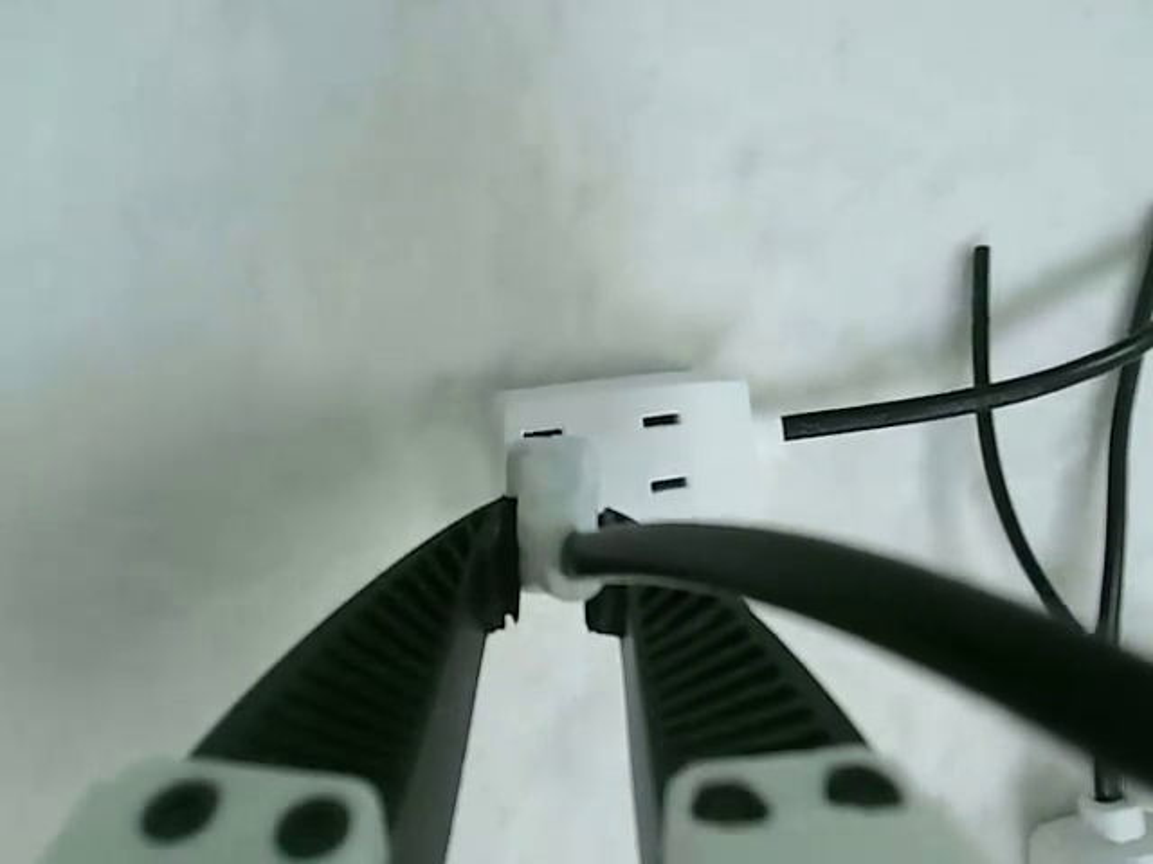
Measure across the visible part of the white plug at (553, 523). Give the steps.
True size ≈ 2.3 cm
Edges: (551, 438), (556, 596)
Apparent size = √((556 - 551)² + (596 - 438)²) = 158 px
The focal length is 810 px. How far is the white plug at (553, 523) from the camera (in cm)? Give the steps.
Depth = focal length × true size / apparent size = 810 × 2.3 / 158 = 11.8 cm
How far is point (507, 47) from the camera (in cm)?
16.6
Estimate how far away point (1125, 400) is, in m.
0.177
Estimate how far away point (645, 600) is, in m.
0.108
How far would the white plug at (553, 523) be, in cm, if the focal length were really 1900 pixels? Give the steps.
Depth = focal length × true size / apparent size = 1900 × 2.3 / 158 = 27.7 cm
